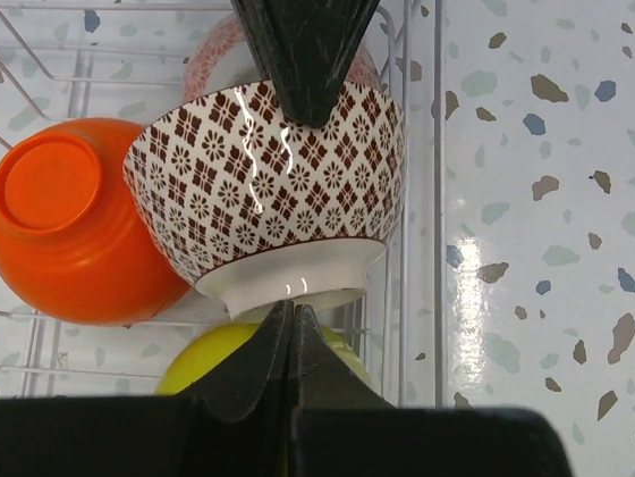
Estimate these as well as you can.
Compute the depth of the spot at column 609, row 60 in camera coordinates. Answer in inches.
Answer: 11.1 in
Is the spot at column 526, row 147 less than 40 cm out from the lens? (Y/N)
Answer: Y
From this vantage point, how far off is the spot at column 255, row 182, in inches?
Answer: 5.3 in
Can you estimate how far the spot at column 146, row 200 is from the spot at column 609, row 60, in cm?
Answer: 29.8 cm
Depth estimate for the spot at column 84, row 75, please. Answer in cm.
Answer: 29.9 cm
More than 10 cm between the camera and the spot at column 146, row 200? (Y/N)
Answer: Y
